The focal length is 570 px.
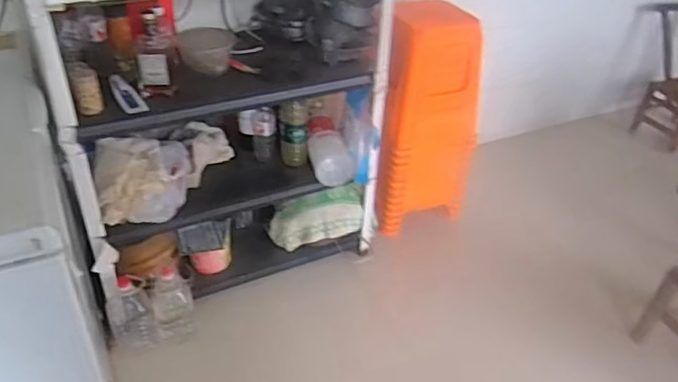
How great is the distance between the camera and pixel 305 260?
2.009m

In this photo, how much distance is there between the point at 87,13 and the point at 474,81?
131.1cm

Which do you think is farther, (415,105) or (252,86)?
(415,105)

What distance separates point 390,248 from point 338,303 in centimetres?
29.9

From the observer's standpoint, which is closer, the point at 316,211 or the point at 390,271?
the point at 316,211

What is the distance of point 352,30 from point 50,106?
847 millimetres

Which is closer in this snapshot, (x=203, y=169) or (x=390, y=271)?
(x=203, y=169)

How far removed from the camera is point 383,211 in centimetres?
224.5

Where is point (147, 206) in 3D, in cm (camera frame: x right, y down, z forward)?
(-54.1, 4.4, 160.8)

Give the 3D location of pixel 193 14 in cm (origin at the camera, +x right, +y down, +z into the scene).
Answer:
(-48.0, -58.1, 187.4)

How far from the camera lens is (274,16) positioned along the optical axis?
1834 mm

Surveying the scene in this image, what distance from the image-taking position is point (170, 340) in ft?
5.800

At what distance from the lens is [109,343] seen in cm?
173.0

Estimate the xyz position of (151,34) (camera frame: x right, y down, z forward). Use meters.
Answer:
(-0.495, -0.412, 1.499)

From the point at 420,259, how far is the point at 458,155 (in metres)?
0.448

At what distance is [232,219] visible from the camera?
1950 mm

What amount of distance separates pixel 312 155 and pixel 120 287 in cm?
70.6

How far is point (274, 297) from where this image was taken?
6.608ft

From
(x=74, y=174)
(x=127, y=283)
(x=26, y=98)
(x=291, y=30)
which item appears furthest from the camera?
(x=291, y=30)

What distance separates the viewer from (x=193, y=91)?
167.3 centimetres

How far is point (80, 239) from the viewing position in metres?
1.580

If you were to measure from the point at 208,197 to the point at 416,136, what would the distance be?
2.699ft

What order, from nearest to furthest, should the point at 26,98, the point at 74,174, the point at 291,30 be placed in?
1. the point at 26,98
2. the point at 74,174
3. the point at 291,30
